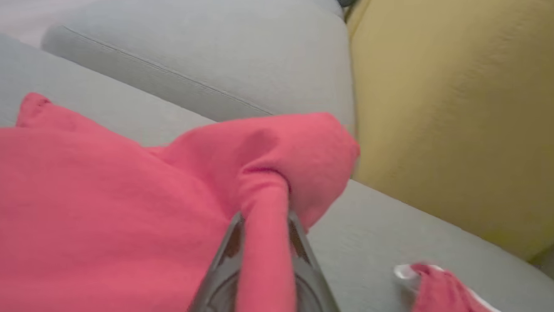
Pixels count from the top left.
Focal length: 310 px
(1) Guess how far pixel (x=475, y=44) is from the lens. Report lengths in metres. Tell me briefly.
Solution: Relative to the camera, pixel (x=475, y=44) sits at a depth of 0.384 metres.
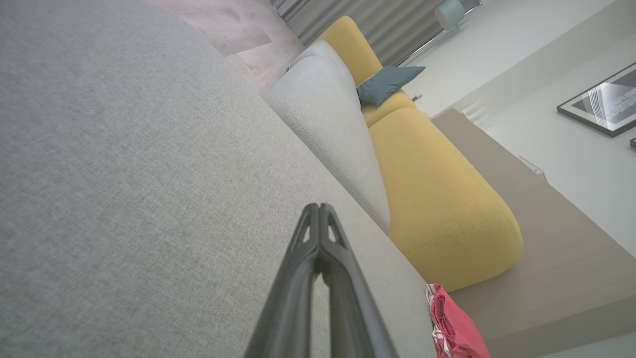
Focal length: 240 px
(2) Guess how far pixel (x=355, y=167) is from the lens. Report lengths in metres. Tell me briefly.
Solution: Relative to the camera, pixel (x=355, y=167) sits at a depth of 0.738 metres.
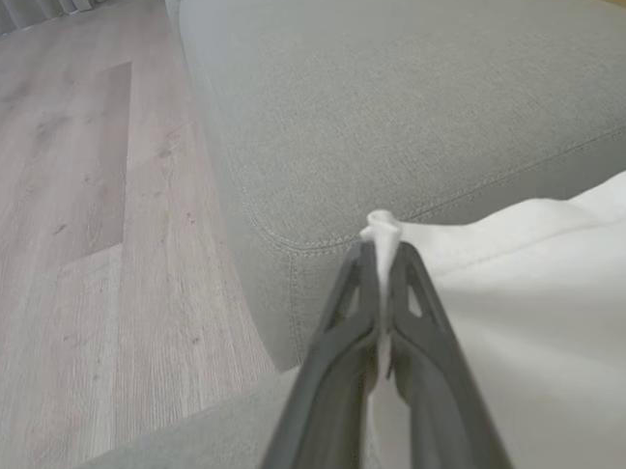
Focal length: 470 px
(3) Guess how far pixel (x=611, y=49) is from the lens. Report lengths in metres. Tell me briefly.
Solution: Relative to the camera, pixel (x=611, y=49) sits at a depth of 0.440 metres.
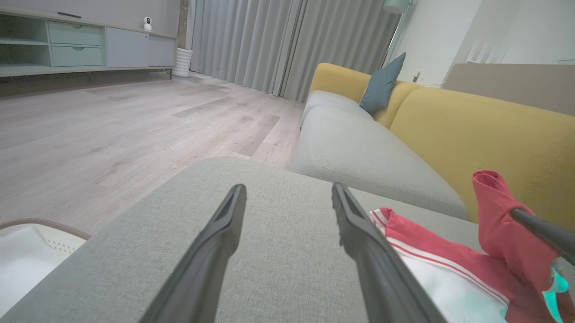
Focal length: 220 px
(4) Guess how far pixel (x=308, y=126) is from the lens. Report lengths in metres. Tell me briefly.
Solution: Relative to the camera, pixel (x=308, y=126) sits at a depth of 1.123 metres.
